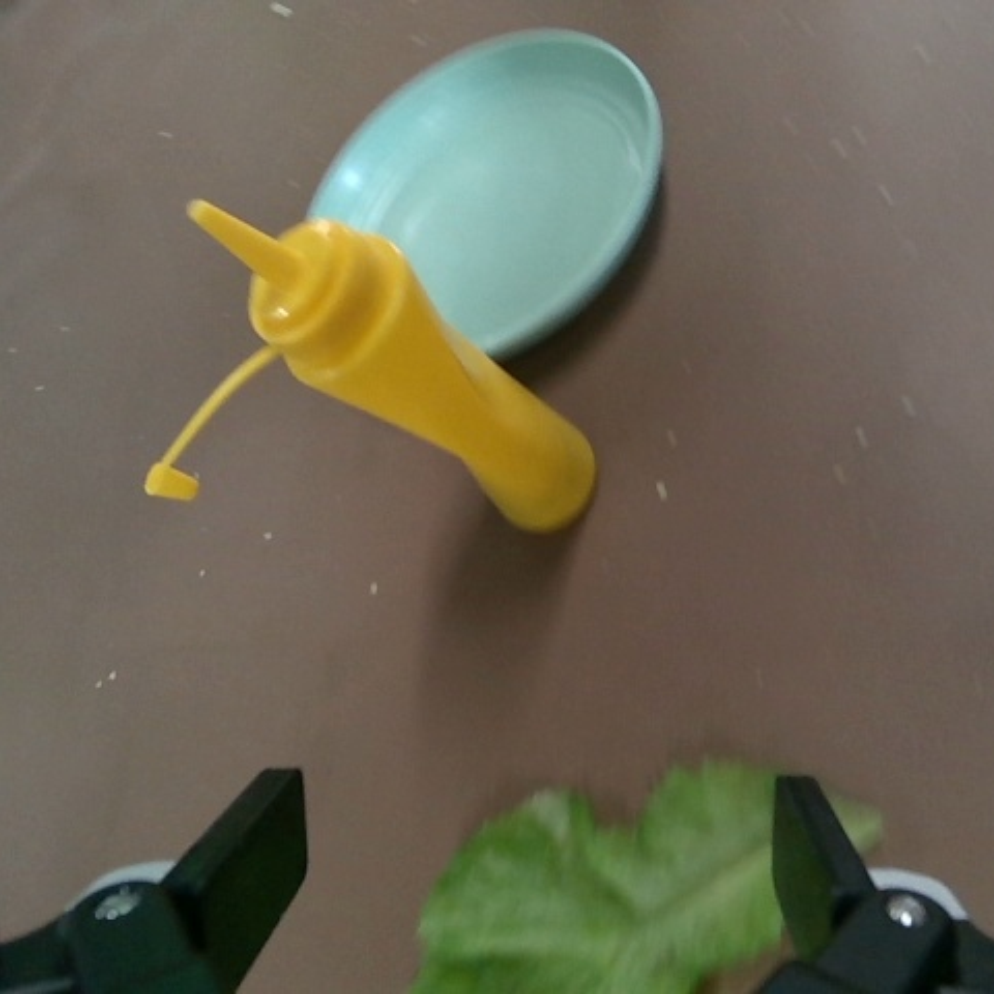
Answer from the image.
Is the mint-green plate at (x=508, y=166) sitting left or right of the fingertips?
The mint-green plate at (x=508, y=166)? left.
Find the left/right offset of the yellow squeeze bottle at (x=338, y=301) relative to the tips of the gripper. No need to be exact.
For the yellow squeeze bottle at (x=338, y=301): 5 cm to the left.
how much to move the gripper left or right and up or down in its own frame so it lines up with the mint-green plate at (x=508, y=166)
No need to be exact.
To line the gripper up with the mint-green plate at (x=508, y=166) in its own frame, it should move 3 cm to the left and 20 cm up.
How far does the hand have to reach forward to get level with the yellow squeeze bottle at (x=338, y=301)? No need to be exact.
5 cm more.
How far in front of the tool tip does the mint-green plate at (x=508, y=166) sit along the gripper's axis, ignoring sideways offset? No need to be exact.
About 27 cm along the axis.
